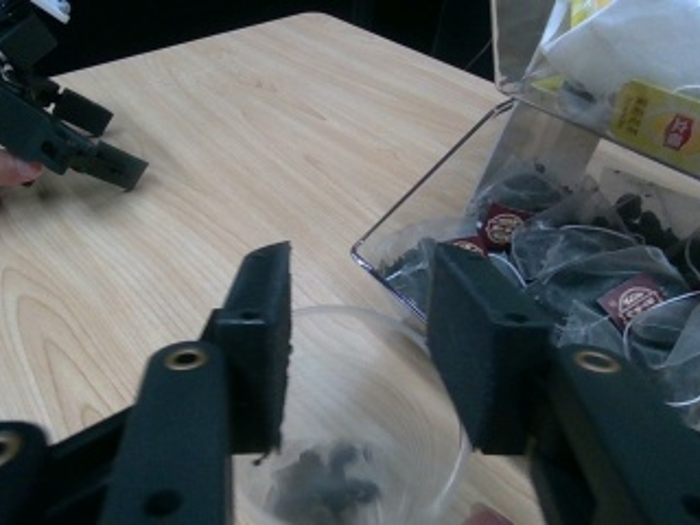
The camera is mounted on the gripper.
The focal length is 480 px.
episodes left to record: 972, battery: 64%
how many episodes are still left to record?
there are 972 episodes left to record.
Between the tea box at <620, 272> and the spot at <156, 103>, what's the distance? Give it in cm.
40.3 cm
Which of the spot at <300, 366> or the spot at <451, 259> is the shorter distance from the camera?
the spot at <451, 259>
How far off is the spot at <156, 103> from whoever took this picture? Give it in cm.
43.0 cm
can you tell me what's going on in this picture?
a black two-jaw gripper is held over a clear round container with some dark bits in it on a wooden table, with a clear box of tea bags on the right and another black gripper at the upper left.
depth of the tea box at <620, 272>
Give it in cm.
18.4 cm
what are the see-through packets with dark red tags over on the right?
tea bags
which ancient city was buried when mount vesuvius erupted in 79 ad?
pompeii
